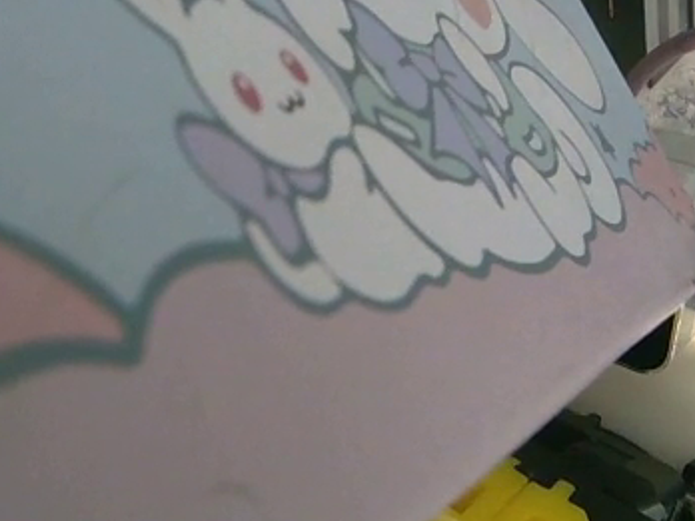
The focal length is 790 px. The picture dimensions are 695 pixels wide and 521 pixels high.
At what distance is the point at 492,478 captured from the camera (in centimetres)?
15.5

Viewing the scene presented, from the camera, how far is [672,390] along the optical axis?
16.9 centimetres

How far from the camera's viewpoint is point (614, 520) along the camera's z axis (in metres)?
0.15

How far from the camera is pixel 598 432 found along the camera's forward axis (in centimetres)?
17.3
